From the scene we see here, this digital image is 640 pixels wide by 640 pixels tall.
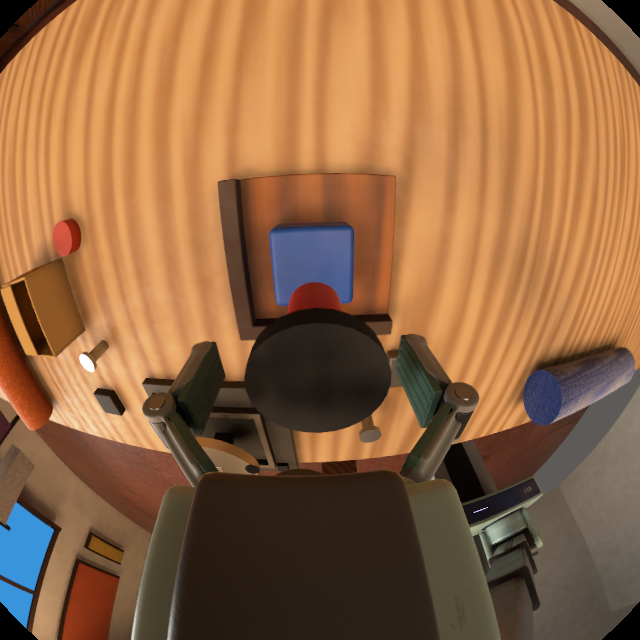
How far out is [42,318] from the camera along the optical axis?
8.93 inches

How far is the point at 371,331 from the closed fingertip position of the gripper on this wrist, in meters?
0.047

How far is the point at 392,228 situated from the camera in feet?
0.895

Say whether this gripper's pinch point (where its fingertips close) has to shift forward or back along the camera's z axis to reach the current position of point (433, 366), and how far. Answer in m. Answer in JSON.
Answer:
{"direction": "back", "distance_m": 0.031}

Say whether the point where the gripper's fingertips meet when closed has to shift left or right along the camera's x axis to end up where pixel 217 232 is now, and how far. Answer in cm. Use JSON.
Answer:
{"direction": "left", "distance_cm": 11.6}

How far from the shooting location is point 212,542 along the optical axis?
0.071 feet

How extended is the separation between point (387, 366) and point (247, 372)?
0.179 feet

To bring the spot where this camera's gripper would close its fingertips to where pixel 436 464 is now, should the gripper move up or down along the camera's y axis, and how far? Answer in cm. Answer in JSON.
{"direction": "down", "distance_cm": 2.9}

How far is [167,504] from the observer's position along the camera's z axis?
0.041 metres

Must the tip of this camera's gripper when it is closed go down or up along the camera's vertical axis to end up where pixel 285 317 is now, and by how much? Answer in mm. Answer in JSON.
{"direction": "up", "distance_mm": 21}

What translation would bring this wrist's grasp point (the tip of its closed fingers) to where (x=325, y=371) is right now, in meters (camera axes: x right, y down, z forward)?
(0.008, 0.000, -0.038)

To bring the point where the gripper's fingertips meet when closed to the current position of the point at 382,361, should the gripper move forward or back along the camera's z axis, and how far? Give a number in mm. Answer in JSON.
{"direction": "back", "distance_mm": 39}

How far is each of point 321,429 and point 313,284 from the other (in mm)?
86

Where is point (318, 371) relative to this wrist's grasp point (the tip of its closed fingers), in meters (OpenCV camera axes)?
(0.005, 0.000, -0.038)

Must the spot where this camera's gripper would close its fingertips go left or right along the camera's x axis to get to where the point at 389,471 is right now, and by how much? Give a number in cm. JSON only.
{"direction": "right", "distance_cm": 1.6}

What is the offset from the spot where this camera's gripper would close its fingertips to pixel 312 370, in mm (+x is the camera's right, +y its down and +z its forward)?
(3, 0, -39)

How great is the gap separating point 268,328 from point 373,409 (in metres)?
0.058

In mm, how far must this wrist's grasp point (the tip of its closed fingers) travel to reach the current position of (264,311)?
195

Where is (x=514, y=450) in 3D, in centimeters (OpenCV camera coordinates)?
(224.4, 150.6, 209.4)

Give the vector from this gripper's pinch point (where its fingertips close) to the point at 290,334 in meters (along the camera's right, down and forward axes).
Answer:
(-0.004, -0.015, -0.047)
